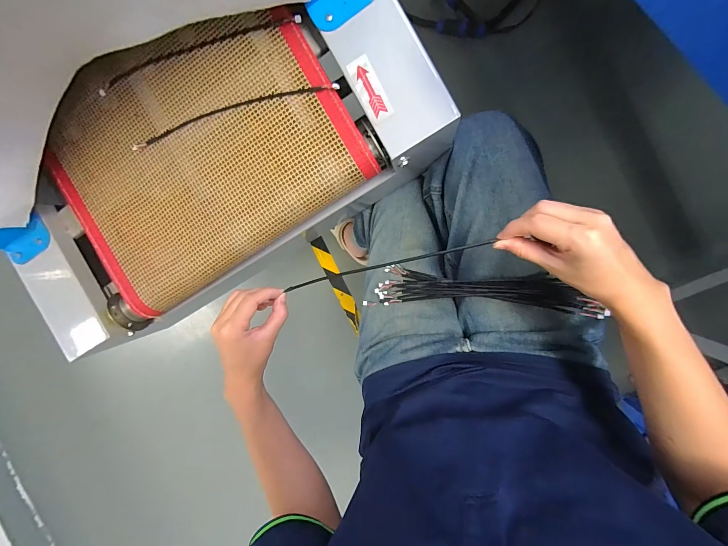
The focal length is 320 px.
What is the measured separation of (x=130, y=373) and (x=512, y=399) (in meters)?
1.991

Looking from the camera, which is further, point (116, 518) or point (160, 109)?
point (116, 518)

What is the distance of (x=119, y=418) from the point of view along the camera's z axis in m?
1.657

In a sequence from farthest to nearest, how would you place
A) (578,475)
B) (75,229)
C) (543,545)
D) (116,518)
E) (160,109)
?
(116,518)
(75,229)
(160,109)
(578,475)
(543,545)

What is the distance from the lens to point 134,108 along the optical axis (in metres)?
0.416

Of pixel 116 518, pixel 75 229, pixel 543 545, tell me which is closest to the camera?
pixel 543 545

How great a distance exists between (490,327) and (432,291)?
0.092 m

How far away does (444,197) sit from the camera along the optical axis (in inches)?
19.21

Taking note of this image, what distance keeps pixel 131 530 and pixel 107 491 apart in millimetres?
225

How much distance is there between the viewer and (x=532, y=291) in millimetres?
413

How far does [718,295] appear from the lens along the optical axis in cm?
69.6

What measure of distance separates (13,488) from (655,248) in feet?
8.116

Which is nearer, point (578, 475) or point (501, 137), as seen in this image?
point (578, 475)

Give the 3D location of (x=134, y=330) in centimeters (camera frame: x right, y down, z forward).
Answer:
(-34.4, 8.6, 48.2)

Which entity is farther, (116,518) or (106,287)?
(116,518)

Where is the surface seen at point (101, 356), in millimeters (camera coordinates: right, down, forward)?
(-1289, 410, 1581)

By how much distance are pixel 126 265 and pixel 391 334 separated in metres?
0.378

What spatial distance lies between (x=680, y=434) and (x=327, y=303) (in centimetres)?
109.7

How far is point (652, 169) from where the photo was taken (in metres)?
0.785

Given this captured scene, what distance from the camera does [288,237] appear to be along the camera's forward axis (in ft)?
1.489

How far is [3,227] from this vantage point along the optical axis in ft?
1.375

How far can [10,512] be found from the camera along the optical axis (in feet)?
4.361

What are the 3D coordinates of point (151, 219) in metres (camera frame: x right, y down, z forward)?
(-0.290, -0.073, 0.438)
